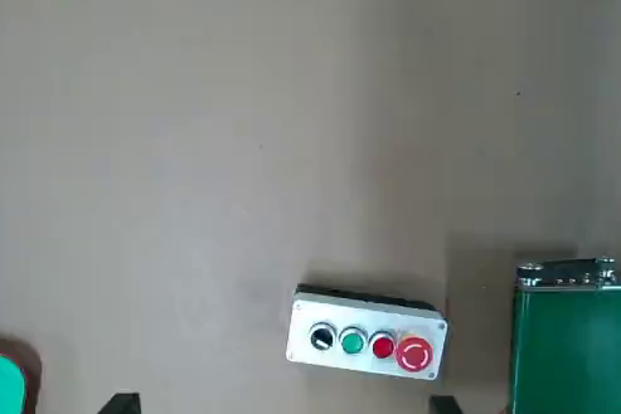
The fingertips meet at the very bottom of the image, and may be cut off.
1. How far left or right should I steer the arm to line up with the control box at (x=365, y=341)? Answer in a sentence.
The horizontal offset in the image from the tool tip to the control box at (x=365, y=341) is 6 cm right.
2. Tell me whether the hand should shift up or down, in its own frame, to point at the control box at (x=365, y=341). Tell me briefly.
You'd move down.
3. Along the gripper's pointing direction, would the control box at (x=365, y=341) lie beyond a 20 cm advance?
yes
